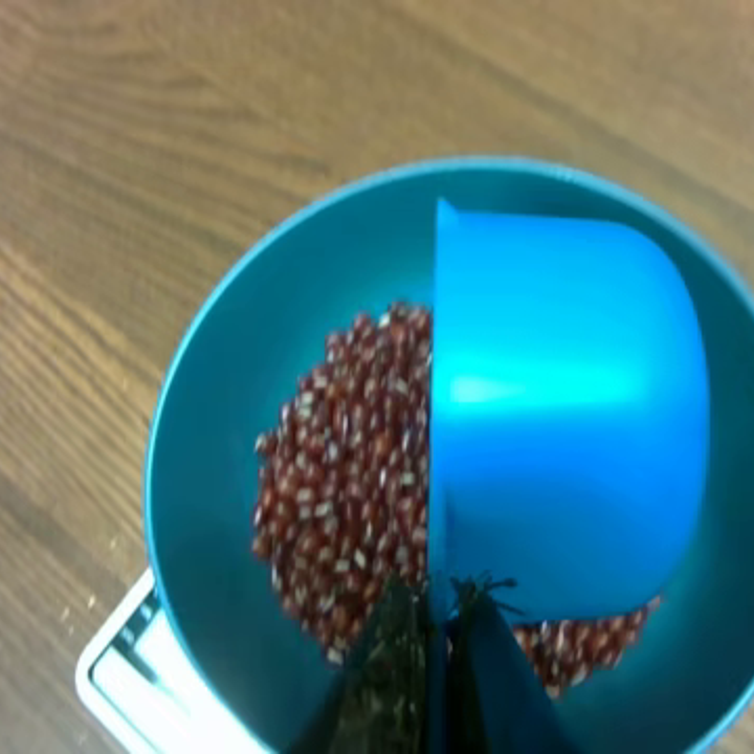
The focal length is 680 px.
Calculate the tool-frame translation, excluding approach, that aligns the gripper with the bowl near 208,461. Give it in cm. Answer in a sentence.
The sideways and vertical offset from the gripper's axis to the bowl near 208,461 is 7.1 cm to the left and 3.3 cm down.
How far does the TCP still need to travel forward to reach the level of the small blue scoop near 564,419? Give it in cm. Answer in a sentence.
In the pointing direction, the distance still to close between the jaws and the small blue scoop near 564,419 is 2.1 cm.
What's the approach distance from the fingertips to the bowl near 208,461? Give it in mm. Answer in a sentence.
The forward offset of the bowl near 208,461 from the gripper's fingertips along the gripper's pointing direction is 94 mm.
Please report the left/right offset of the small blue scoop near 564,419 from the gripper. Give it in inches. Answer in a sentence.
Measured left/right from the fingertips, the small blue scoop near 564,419 sits 0.7 in to the right.
